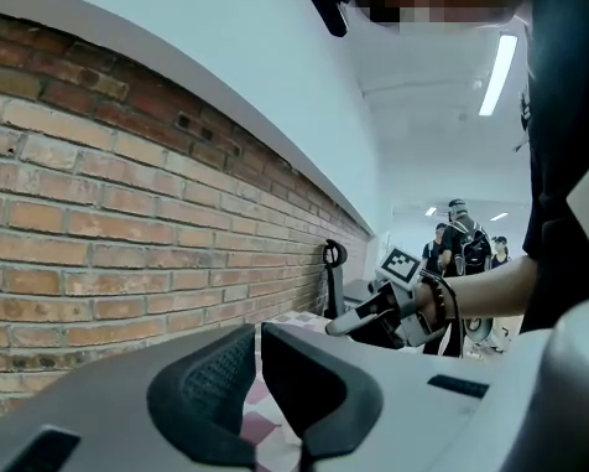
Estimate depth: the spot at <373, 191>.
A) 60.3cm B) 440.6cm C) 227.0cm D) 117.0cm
C)

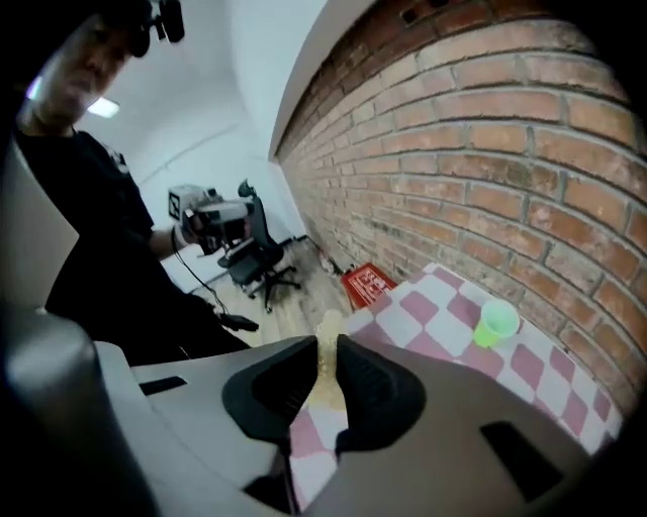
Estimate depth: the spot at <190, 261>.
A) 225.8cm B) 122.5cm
A)

